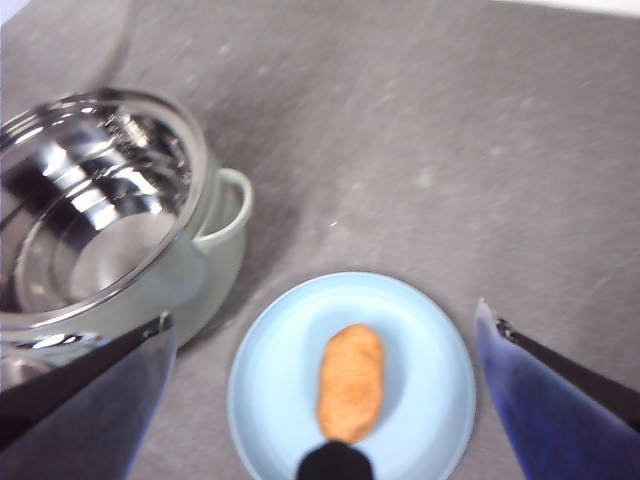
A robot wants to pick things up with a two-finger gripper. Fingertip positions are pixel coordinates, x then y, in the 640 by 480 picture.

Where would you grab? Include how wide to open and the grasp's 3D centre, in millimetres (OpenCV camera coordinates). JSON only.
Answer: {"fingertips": [[308, 380], [397, 387]], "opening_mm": 72, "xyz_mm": [20, 117, 365]}

